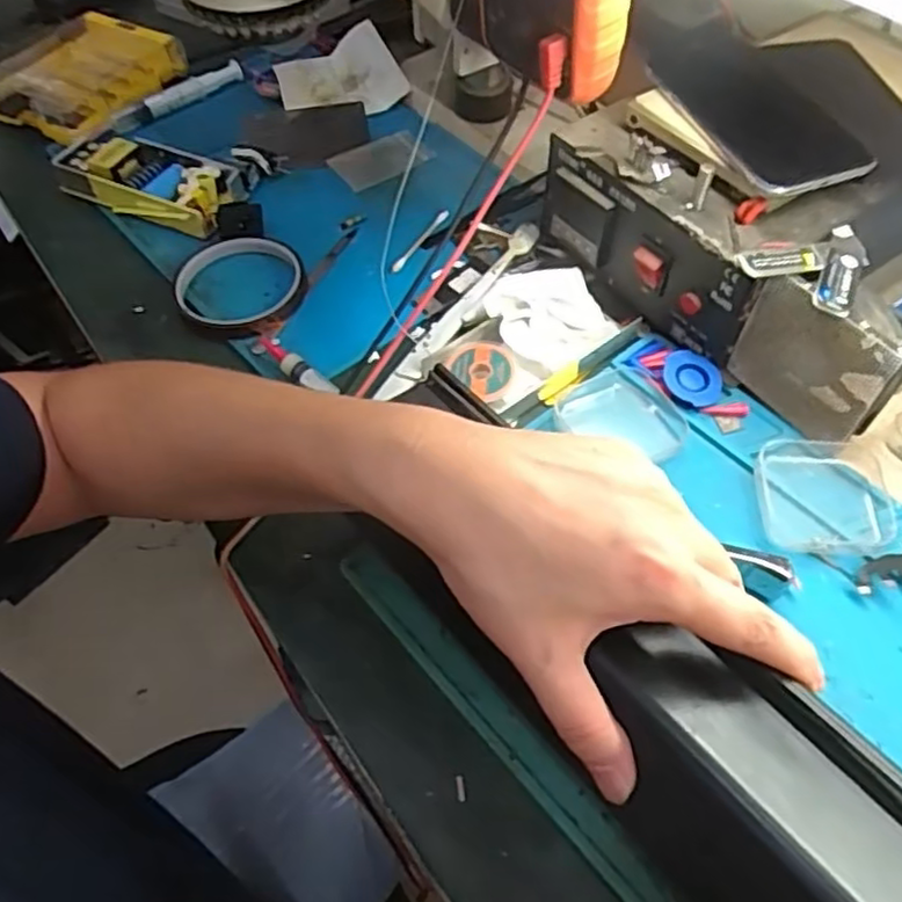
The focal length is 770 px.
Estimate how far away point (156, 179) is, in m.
0.557
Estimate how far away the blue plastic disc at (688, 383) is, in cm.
45.9
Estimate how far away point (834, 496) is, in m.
0.404
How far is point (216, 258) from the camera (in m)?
0.509
